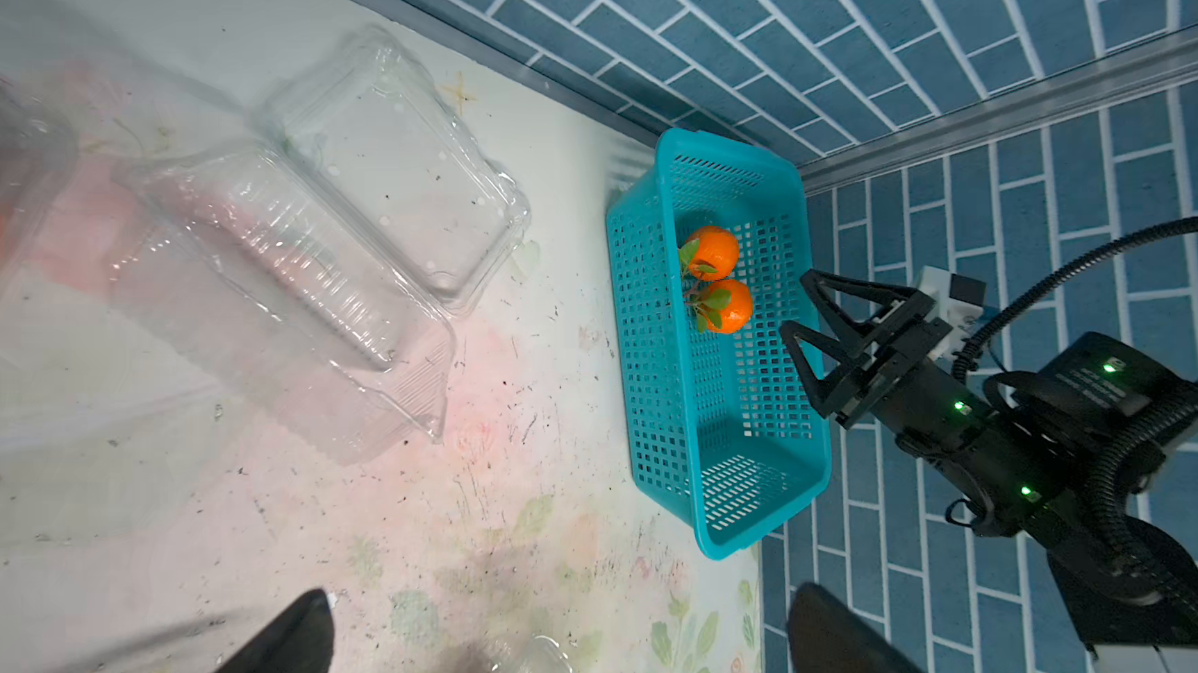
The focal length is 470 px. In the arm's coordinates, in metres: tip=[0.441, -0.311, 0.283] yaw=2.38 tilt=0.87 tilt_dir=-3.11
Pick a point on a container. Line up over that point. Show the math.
Container: pixel (361, 120)
Spot straight below the gripper: (294, 448)
Offset right in the picture ~ 0.031 m
Offset up in the picture ~ 0.218 m
Picture right, in the arm's axes = (cos(yaw), sin(yaw)) = (cos(2.38), sin(2.38)) = (-0.724, 0.690)
Picture up, in the arm's axes = (-sin(yaw), cos(yaw)) = (-0.690, -0.724)
Move = offset right * picture right + offset up * picture up = 0.031 * (-0.724, 0.690) + 0.218 * (-0.690, -0.724) = (-0.173, -0.136) m
New position = tip + move = (0.441, -0.311) + (-0.173, -0.136) = (0.268, -0.447) m
Length of the move = sqrt((-0.173)**2 + (-0.136)**2) = 0.220 m
Lined up to begin with (within 0.02 m)? 0.220 >= 0.02, so no
